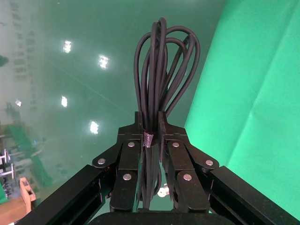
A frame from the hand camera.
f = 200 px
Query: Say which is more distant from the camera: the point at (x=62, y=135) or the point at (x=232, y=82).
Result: The point at (x=62, y=135).
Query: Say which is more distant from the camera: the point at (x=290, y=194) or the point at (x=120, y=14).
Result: The point at (x=120, y=14).
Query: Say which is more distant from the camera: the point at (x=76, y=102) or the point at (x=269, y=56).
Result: The point at (x=76, y=102).
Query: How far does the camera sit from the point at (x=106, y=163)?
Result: 10.6 centimeters.
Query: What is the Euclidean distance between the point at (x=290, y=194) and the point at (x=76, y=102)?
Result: 70.9 centimeters.
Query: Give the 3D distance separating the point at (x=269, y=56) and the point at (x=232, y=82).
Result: 7.1 centimeters.
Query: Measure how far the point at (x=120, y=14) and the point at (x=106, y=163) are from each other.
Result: 53.4 centimeters.
